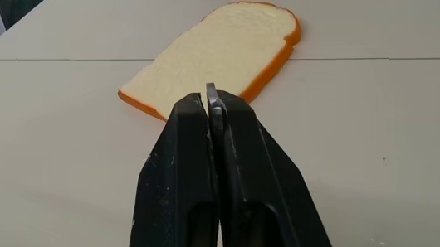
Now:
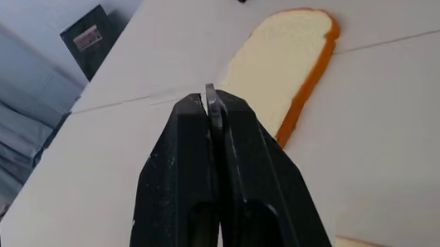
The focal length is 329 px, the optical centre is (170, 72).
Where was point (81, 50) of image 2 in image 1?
out of view
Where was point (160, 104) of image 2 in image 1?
[83, 70]
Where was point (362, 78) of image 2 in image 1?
[317, 89]
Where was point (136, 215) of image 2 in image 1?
on the gripper
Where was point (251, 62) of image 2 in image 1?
[199, 47]
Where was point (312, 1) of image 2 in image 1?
[276, 1]
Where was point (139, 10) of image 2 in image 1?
out of view
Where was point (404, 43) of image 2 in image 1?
[366, 63]
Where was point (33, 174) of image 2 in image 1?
out of view
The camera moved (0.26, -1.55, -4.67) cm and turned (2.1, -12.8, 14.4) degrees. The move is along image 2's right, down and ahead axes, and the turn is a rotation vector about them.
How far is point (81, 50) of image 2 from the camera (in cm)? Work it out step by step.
Match in image 1: out of view, so can't triangulate
Depth by eye ~ 117.9 cm
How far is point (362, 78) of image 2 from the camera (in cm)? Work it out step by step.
Match in image 1: (317, 89)
Lens distortion: small
With the camera's turn undone = (317, 89) rotated by (-2.1, 12.8, -14.4) degrees = (417, 52)
Parallax in x = 417 - 362 = 55 px
Pixels from centre = 417 - 170 = 247 px
Depth = (focal length * move right - pixels from centre * move ahead) / parallax = (329 * 0.26 - 247 * (-4.67)) / 55 = (85.54 - (-1153.49)) / 55 = 1239.03 / 55 = 22.5 cm
